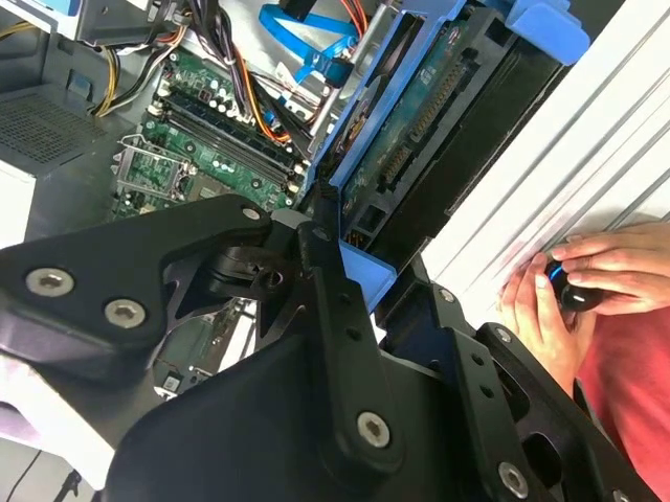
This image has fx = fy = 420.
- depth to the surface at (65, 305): 2.4 in
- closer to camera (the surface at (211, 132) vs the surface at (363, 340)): the surface at (363, 340)
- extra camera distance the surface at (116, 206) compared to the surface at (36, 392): 15.6 in
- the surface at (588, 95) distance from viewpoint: 15.1 in
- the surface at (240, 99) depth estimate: 13.7 in
